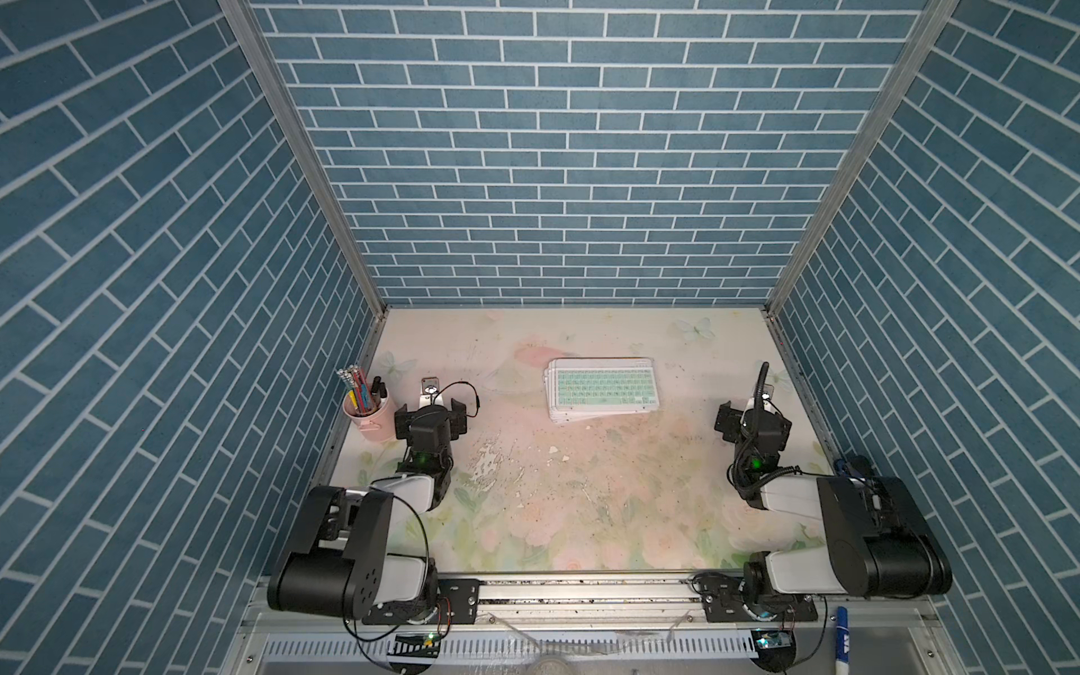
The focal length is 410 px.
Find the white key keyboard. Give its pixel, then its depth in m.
(557, 417), 0.986 m
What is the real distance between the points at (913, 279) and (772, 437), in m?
0.423
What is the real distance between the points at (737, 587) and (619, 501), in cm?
25.8
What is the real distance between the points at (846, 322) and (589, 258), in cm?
63.9
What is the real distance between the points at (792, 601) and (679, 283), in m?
0.803
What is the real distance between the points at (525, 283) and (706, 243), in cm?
51.2
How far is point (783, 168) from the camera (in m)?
0.949
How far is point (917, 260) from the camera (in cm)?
77.4
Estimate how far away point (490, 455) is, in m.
0.938
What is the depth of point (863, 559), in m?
0.436
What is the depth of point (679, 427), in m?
0.993
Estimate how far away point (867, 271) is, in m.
0.904
